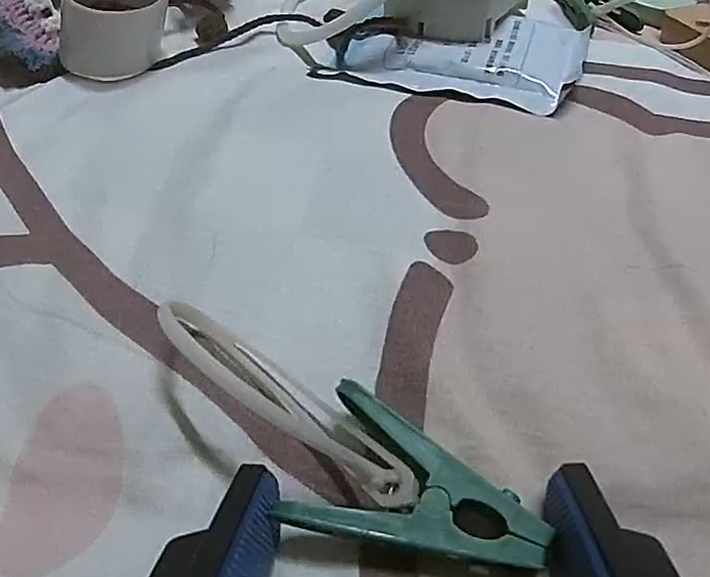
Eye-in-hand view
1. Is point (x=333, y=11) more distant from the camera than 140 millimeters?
Yep
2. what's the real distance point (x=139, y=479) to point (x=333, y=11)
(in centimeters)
19.2 centimeters
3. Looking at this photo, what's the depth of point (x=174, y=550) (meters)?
0.090 meters
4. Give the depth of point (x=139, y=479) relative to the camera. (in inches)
4.7 inches
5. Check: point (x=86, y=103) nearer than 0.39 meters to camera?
Yep
